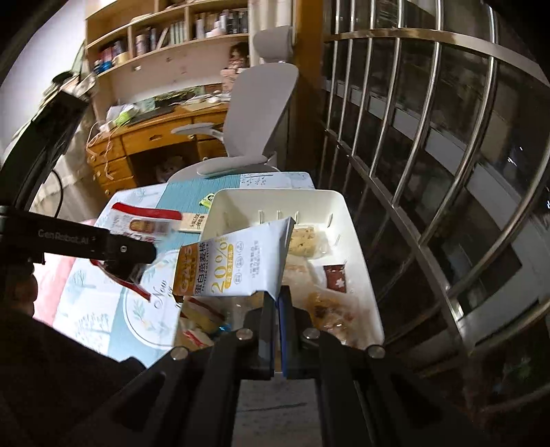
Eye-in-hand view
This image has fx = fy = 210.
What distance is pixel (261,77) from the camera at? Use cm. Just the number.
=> 70.7
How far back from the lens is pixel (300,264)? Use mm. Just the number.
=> 345
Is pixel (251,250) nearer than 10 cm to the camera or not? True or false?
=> False.
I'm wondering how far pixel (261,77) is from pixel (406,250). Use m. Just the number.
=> 0.847
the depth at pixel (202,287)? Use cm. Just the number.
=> 13.7
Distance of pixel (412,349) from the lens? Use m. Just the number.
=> 0.356
